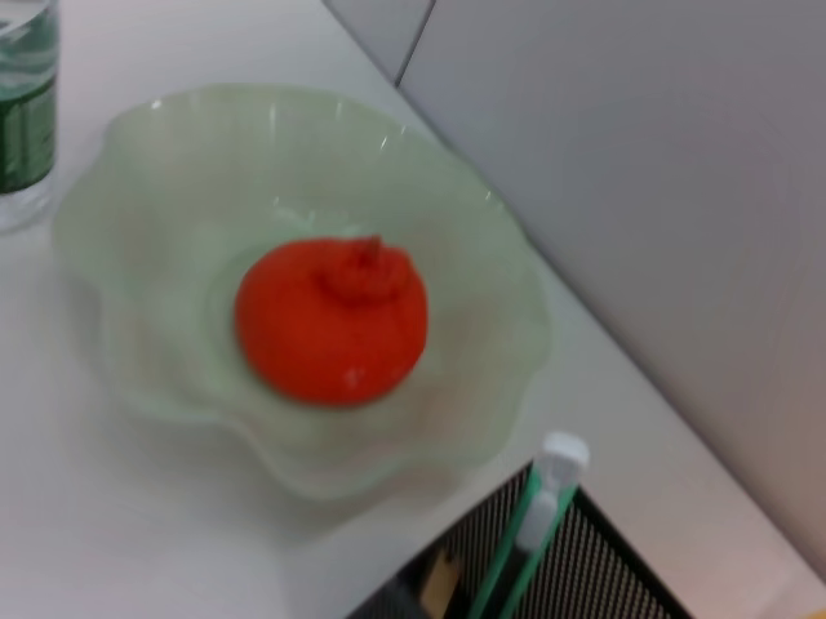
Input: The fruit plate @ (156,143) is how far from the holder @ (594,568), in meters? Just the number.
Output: 0.260
